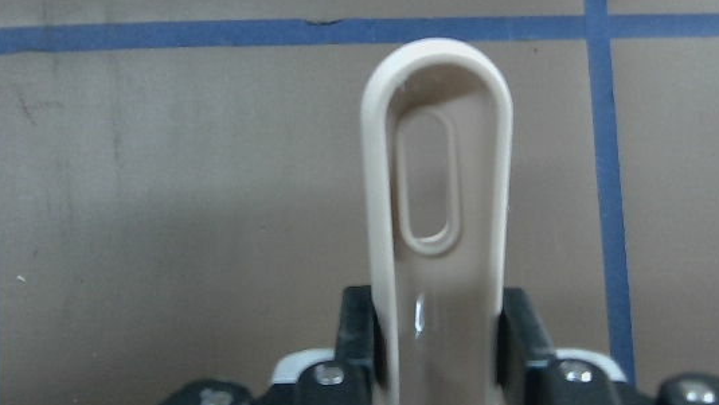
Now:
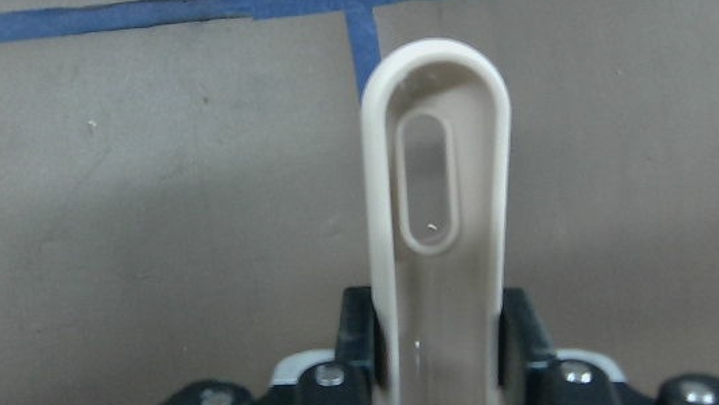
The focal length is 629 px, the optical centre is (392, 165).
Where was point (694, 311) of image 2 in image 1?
hidden
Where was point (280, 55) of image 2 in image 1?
out of view
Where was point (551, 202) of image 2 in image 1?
[153, 264]
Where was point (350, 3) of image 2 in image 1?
out of view
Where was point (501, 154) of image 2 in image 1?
moved
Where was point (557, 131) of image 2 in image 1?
[167, 192]
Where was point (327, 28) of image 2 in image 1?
out of view
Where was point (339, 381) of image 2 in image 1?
on the gripper
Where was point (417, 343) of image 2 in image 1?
moved
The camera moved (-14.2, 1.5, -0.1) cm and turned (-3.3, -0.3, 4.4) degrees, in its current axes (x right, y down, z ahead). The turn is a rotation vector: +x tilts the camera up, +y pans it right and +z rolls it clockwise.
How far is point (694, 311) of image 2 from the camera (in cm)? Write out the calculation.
In image 1: hidden, so can't triangulate
Estimated depth ≈ 23.7 cm
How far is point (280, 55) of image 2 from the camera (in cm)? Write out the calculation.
In image 1: out of view, so can't triangulate
Estimated depth ≈ 22.2 cm
